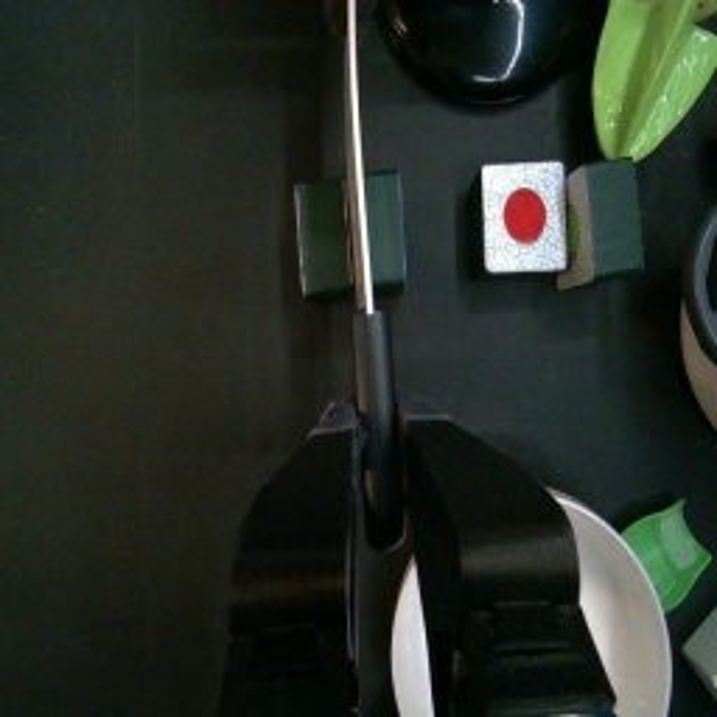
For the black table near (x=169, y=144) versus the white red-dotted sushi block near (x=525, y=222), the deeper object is the black table.
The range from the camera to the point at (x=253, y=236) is twenty-four centimetres.
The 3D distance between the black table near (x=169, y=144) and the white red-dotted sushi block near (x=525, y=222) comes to nineteen centimetres.
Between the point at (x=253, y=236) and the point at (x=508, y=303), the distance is fourteen centimetres.
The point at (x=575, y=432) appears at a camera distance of twenty-three centimetres.
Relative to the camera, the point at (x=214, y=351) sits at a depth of twenty-four centimetres.
